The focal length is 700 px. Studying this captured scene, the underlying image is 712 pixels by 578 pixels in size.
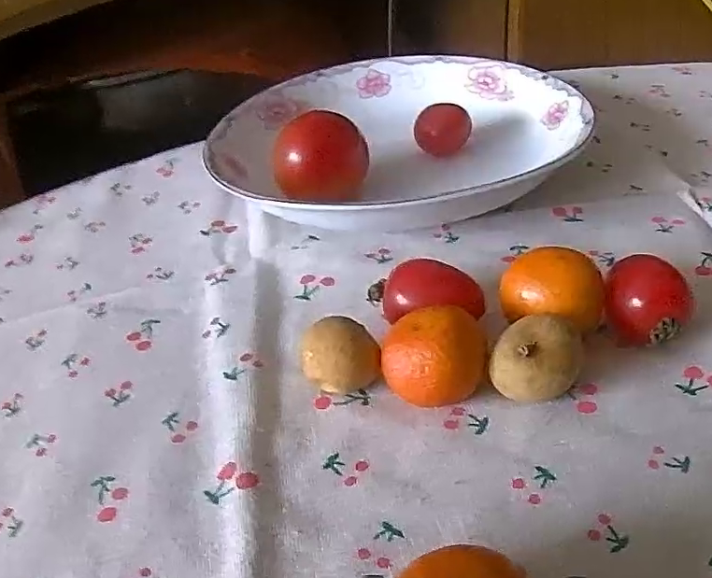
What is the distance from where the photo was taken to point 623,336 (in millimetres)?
215

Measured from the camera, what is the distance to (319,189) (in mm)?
296

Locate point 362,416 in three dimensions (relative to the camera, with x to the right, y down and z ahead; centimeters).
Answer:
(0.2, 3.9, 21.2)

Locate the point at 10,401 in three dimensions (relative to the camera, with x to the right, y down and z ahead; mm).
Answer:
(-134, 36, 244)

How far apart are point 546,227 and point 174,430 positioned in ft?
0.558

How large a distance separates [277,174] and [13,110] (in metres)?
0.263

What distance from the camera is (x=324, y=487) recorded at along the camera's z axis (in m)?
0.191

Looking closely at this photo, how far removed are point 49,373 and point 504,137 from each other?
0.776ft

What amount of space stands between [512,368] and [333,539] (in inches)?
2.74

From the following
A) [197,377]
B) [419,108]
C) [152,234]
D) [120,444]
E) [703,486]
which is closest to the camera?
[703,486]

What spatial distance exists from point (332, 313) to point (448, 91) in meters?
0.183

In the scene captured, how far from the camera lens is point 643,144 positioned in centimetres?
34.4

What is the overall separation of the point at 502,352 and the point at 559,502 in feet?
0.153

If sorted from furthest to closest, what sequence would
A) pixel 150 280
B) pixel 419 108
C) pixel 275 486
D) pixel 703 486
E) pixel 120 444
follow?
pixel 419 108, pixel 150 280, pixel 120 444, pixel 275 486, pixel 703 486

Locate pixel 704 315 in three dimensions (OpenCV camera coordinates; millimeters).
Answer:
(123, 6, 228)

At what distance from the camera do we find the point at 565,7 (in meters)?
0.410

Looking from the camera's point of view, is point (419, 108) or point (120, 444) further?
point (419, 108)

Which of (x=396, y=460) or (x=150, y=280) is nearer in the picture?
(x=396, y=460)

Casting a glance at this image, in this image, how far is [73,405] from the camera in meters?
0.236

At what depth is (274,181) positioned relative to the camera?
0.325 meters

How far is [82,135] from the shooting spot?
47.6 cm

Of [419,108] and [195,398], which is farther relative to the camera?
[419,108]

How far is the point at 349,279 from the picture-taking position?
27.3 cm
